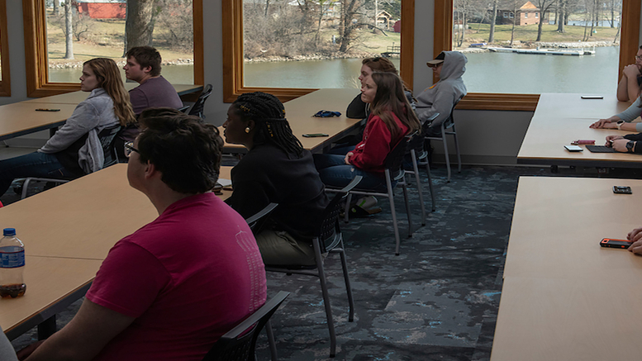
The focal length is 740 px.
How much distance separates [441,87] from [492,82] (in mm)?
1315

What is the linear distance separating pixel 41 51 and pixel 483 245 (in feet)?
19.0

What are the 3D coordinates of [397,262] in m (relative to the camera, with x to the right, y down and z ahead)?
(0.46, 0.49, 4.44)

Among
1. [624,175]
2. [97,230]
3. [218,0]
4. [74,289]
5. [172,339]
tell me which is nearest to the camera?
[172,339]

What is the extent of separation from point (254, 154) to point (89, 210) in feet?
2.19

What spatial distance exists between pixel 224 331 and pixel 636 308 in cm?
104

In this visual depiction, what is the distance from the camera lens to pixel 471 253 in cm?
458

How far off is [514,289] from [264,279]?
2.22 feet

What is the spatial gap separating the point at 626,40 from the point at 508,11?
47.6 inches

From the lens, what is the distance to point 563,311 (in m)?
1.83

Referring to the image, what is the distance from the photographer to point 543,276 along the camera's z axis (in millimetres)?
2085

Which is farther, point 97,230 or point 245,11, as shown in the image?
point 245,11

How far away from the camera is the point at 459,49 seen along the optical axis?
7.57 m

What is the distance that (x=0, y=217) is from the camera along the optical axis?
9.26 ft

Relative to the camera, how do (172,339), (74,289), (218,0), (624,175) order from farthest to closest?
(218,0)
(624,175)
(74,289)
(172,339)

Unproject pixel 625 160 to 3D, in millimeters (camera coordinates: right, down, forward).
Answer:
(1614, -104, 3808)

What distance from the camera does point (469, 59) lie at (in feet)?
24.8

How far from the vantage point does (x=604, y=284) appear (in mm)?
2009

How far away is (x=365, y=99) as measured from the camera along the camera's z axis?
16.1 ft

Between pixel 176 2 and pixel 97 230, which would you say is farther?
pixel 176 2

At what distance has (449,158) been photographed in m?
7.67

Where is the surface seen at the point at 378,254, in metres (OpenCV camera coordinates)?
(0.36, 0.46, 4.59)
